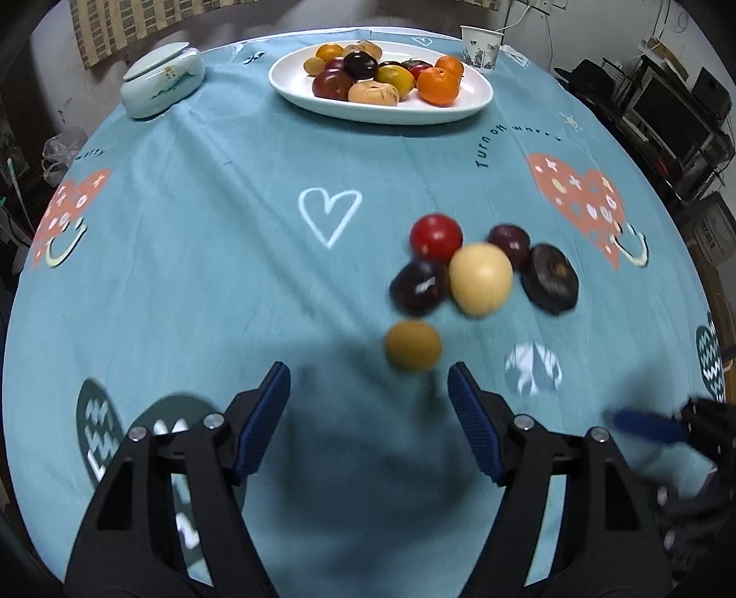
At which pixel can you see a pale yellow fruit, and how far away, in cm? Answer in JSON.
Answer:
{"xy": [480, 279], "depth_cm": 13.4}

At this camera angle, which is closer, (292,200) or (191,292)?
(191,292)

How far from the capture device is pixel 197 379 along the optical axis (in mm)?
127

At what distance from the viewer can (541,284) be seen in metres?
0.149

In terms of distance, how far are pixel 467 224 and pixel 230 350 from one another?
0.550ft

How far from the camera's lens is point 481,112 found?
0.260 meters

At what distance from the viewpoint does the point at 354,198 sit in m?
0.184

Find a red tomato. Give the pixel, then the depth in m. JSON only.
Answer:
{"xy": [435, 237], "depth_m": 0.151}

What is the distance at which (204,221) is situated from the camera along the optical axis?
170 mm

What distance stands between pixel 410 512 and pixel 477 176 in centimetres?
23.5

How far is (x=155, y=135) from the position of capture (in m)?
0.219

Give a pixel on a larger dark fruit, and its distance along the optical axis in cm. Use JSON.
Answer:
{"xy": [549, 278], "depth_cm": 14.8}

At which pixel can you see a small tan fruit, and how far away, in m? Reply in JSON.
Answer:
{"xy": [413, 345], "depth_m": 0.128}

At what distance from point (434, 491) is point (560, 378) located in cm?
10.3

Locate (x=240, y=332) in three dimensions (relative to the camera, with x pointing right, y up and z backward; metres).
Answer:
(-0.069, -0.022, -0.141)

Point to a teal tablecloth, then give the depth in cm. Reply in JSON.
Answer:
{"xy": [207, 276], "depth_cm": 15.3}

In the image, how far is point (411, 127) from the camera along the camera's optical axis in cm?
22.8

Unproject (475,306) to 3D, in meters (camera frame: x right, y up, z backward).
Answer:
(0.056, -0.007, -0.140)

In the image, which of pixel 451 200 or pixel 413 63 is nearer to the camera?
pixel 451 200

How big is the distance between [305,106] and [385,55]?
0.207 meters

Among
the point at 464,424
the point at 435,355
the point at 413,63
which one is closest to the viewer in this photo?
the point at 464,424

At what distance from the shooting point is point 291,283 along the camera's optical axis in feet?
0.508
